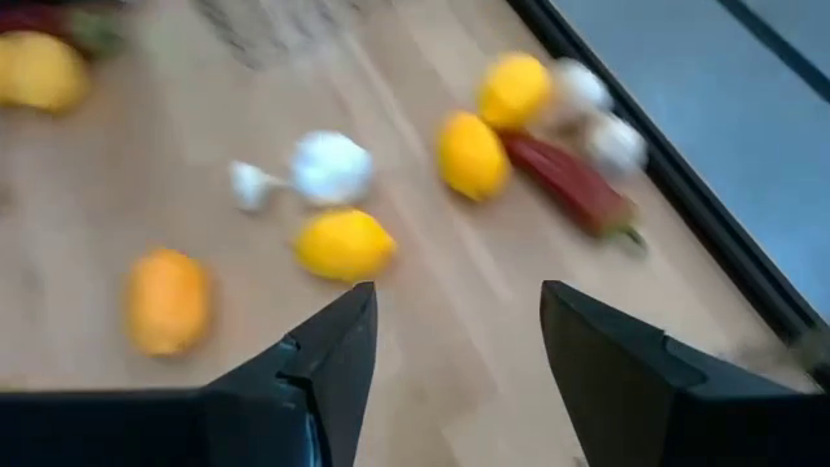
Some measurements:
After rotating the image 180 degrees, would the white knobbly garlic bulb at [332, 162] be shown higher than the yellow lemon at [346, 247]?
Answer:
No.
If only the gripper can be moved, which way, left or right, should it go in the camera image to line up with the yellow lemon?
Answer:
Left.
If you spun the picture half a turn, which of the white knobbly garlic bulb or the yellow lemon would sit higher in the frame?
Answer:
The yellow lemon.
